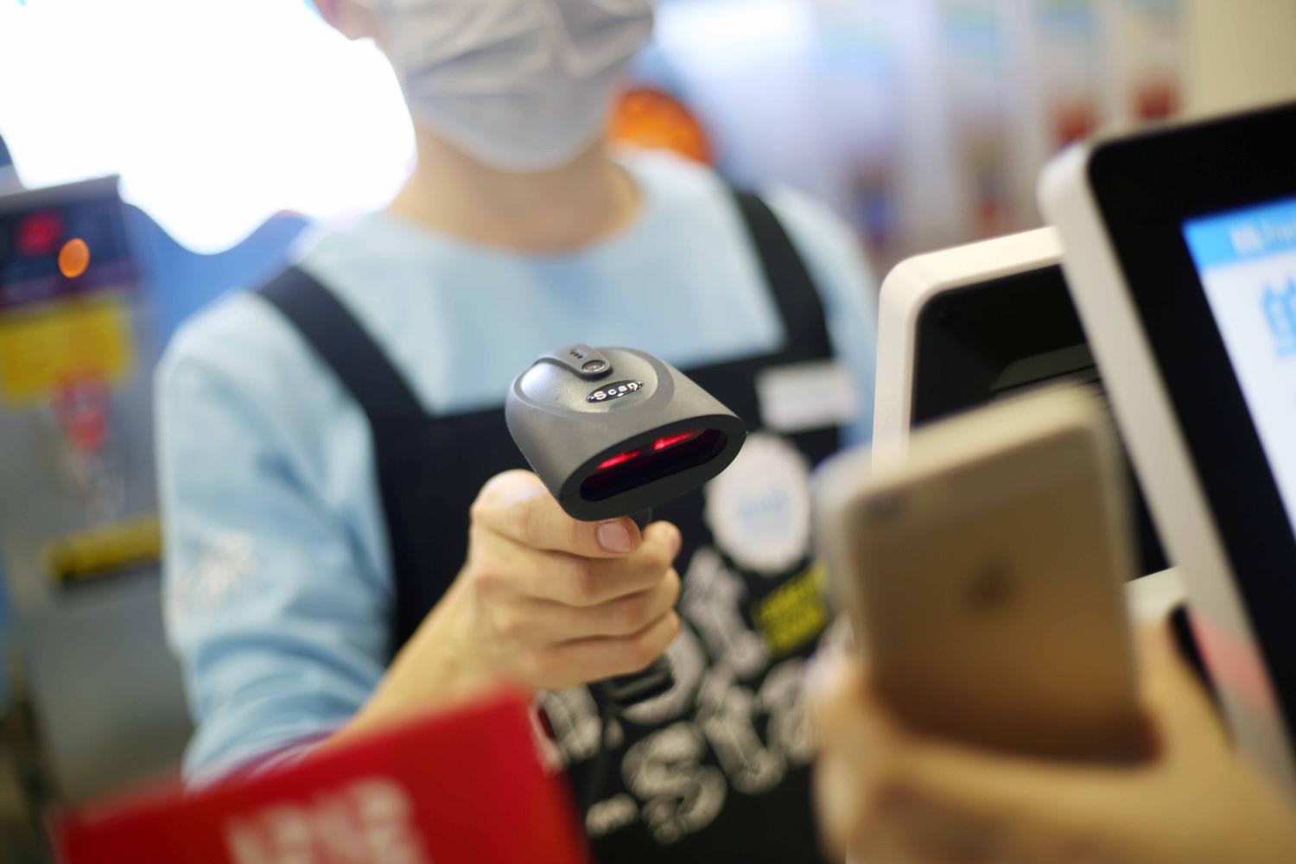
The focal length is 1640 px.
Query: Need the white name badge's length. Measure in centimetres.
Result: ~6.7 cm
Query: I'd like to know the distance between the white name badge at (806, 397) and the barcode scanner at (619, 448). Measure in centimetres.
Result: ~44.8 cm
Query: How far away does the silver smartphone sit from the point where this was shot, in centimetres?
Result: ~56.6 cm
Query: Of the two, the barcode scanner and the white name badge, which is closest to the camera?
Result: The barcode scanner
